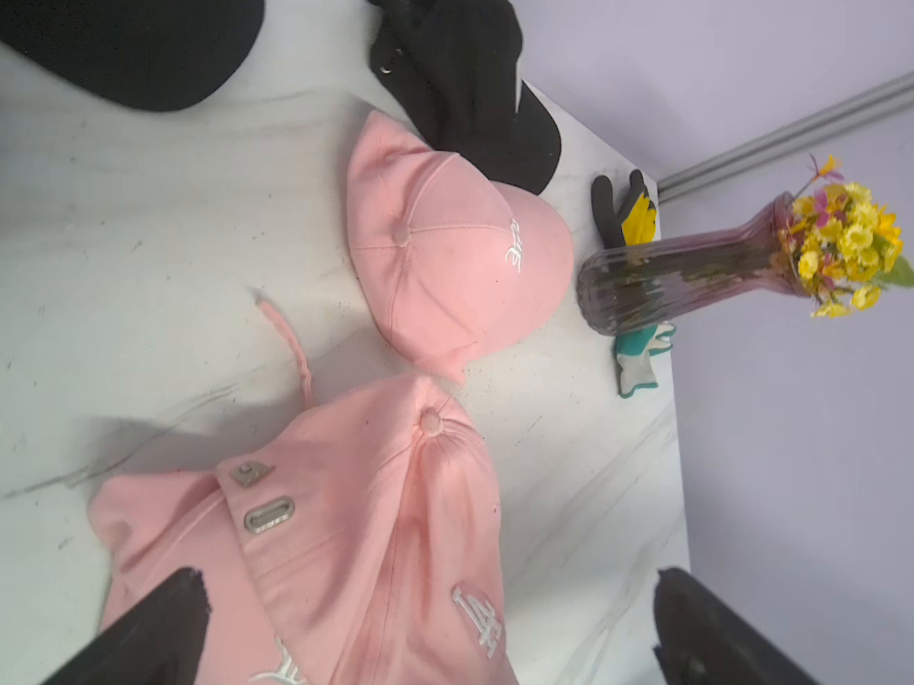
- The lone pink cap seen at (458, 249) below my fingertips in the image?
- no
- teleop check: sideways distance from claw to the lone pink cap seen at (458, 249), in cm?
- 1.7 cm to the right
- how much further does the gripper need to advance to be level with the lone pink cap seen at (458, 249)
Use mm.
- 272 mm
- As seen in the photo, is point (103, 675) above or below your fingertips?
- below
